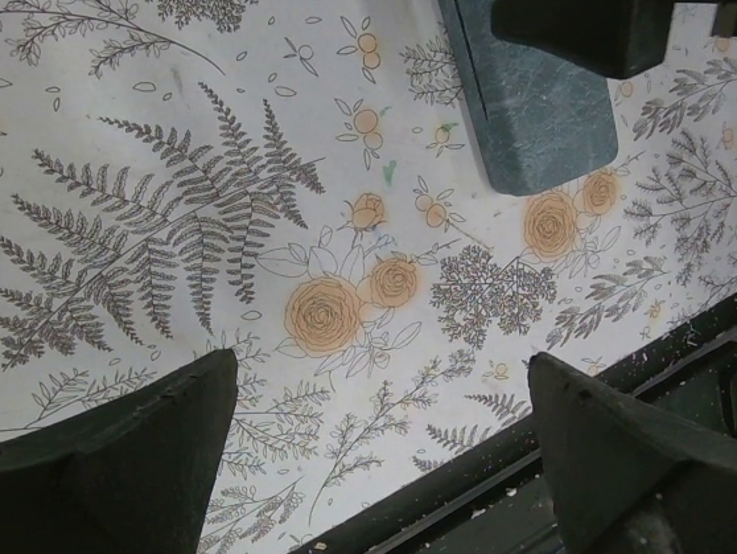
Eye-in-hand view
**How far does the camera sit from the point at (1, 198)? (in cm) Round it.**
21 centimeters

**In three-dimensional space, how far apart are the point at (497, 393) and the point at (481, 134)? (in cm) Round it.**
15 centimeters

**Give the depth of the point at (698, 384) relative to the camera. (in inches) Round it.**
15 inches

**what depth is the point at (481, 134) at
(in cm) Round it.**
27 centimeters

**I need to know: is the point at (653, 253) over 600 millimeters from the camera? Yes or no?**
no

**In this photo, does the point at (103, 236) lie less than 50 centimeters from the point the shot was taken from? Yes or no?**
yes

